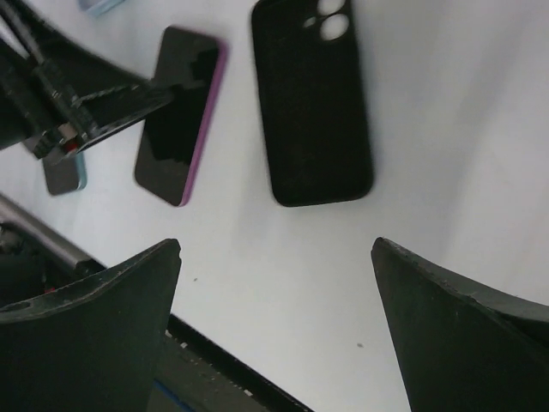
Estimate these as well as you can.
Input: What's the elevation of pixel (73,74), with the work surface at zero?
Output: 93 mm
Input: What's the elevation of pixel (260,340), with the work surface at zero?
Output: 0 mm
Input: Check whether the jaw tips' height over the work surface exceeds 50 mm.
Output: Yes
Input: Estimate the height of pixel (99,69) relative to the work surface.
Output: 76 mm
